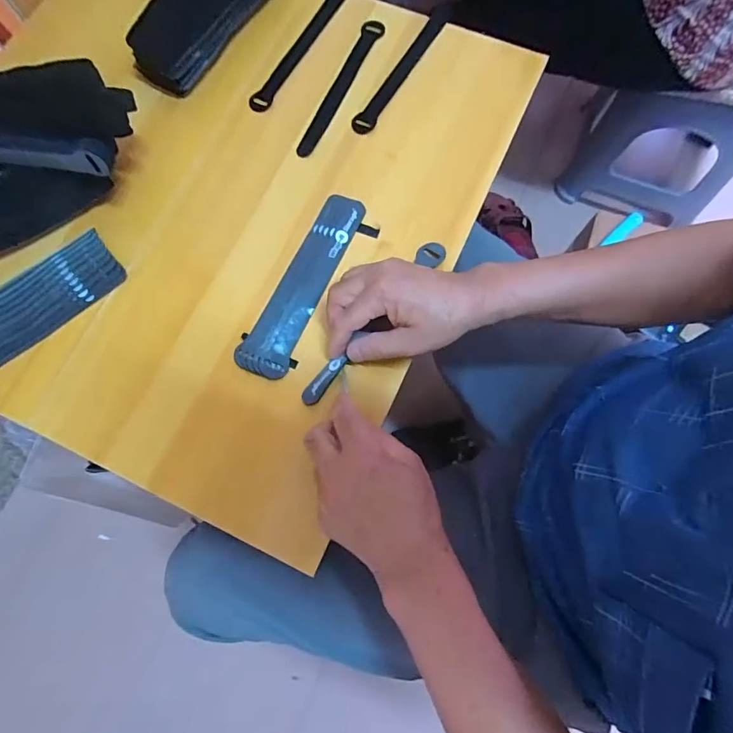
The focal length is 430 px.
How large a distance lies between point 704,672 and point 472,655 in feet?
0.43

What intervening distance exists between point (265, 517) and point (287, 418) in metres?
0.09

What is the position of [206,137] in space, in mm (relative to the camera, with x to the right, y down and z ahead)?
(-174, -250, 474)

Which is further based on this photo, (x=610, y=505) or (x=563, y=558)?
(x=563, y=558)

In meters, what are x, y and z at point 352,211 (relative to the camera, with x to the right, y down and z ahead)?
(-0.014, -0.158, 0.440)

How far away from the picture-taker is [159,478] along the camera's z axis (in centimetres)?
37.0

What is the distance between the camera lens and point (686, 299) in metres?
0.35

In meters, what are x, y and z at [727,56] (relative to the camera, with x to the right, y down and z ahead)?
(0.504, -0.432, 0.605)

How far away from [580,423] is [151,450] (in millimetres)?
365

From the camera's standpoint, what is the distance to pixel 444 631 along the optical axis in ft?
0.96

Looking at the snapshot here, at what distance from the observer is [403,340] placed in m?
0.36

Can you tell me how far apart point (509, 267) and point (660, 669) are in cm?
27.9

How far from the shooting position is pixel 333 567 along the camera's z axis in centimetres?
39.6

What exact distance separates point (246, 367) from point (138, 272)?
153mm

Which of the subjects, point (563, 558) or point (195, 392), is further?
point (195, 392)

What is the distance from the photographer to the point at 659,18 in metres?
0.60

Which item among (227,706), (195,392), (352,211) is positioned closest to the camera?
(195,392)

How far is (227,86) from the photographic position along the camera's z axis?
1.604 ft

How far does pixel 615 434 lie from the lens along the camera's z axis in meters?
0.32

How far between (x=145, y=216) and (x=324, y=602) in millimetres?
417

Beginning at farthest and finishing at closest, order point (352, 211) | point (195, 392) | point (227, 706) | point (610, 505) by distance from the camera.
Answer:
point (227, 706), point (352, 211), point (195, 392), point (610, 505)

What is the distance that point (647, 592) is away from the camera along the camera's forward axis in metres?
0.25
